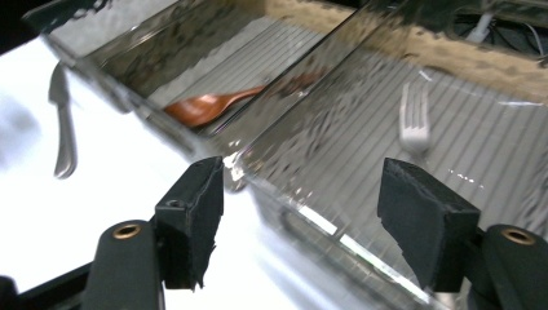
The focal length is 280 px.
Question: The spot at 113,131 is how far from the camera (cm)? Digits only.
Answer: 30.6

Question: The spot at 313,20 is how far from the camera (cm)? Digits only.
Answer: 36.6

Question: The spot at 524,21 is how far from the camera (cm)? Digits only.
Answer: 27.6

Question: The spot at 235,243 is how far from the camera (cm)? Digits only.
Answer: 21.5

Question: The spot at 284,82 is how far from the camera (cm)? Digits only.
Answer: 21.6

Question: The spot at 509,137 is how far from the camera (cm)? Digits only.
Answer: 23.4

